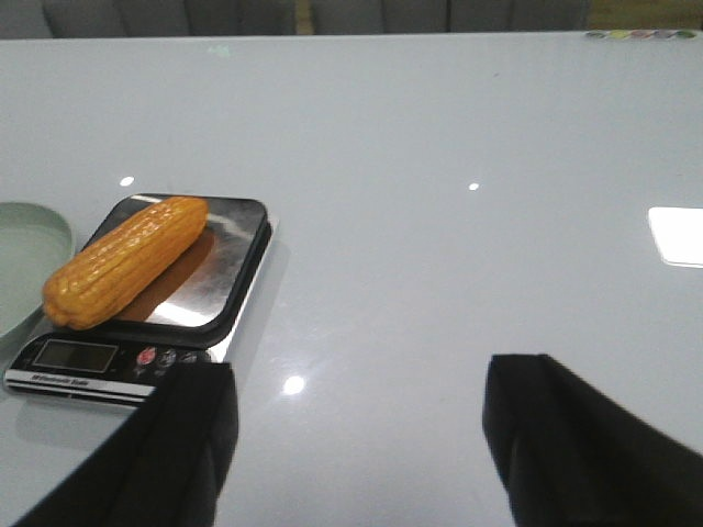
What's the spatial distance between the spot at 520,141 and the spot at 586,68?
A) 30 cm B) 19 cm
B)
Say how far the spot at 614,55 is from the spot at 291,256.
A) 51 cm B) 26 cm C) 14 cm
A)
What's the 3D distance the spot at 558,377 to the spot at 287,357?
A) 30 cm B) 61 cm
A)
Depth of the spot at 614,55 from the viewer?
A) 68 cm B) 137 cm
A)
